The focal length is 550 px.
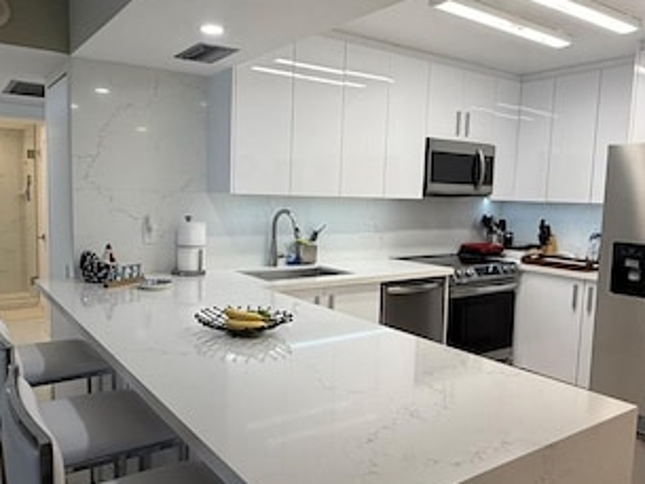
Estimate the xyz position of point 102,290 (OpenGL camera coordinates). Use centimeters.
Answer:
(-108, -24, -270)

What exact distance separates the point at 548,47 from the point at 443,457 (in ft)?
10.9

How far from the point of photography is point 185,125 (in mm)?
3296

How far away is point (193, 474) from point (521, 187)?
12.7 ft

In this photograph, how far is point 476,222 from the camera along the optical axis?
500cm

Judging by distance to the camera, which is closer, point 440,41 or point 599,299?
point 599,299

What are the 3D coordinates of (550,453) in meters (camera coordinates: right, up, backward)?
(0.49, -0.46, -1.20)

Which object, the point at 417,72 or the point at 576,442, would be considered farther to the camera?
the point at 417,72

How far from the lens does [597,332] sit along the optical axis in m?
2.63

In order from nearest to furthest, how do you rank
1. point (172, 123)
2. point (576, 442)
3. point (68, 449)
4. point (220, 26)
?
point (576, 442)
point (68, 449)
point (220, 26)
point (172, 123)

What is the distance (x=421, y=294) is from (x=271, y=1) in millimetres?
2225

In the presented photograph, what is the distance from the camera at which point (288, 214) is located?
12.8ft

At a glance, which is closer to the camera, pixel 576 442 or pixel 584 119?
pixel 576 442

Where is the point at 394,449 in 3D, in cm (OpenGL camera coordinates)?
(15, -43, -114)

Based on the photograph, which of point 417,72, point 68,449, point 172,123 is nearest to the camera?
point 68,449

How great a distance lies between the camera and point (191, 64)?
3041 mm

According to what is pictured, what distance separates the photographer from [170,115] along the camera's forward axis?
10.6 ft

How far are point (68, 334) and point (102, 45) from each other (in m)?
1.56

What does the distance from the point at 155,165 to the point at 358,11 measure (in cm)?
164

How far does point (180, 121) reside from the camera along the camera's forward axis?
3.28 m

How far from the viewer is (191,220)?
333cm

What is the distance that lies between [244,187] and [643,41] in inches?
102

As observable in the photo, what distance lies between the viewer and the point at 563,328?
3.83 m
